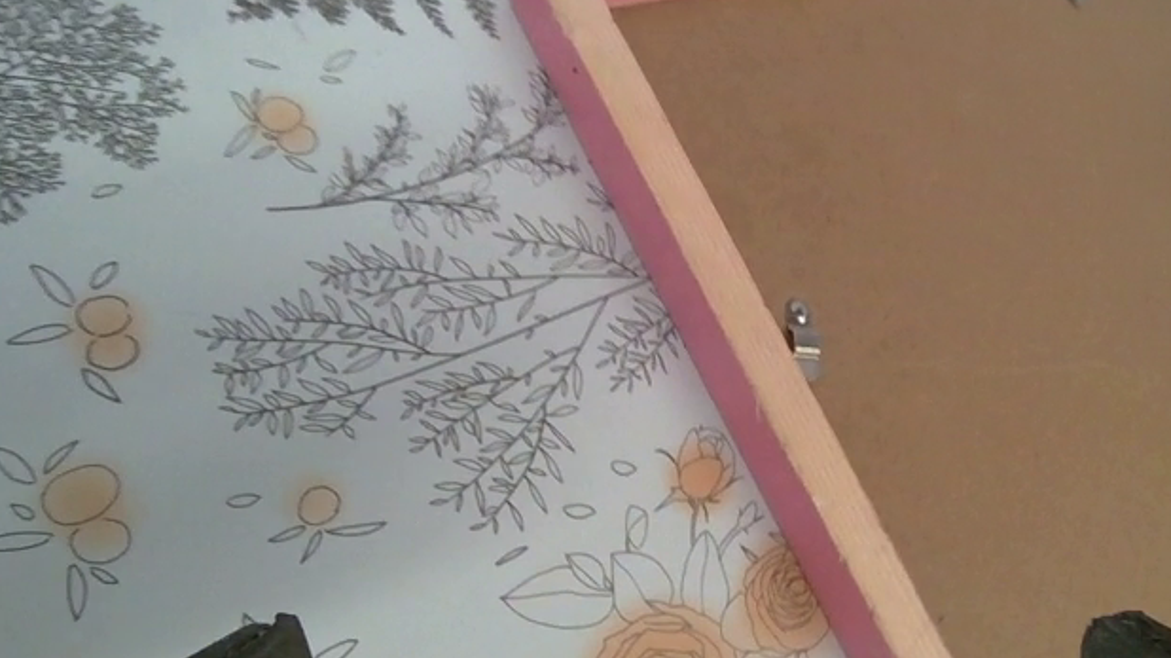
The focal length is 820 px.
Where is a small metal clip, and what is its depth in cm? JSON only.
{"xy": [804, 336], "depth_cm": 22.1}
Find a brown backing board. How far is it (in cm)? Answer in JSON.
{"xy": [1149, 406], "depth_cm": 26.7}
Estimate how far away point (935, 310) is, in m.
0.244
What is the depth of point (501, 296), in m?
0.203
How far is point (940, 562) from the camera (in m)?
0.218
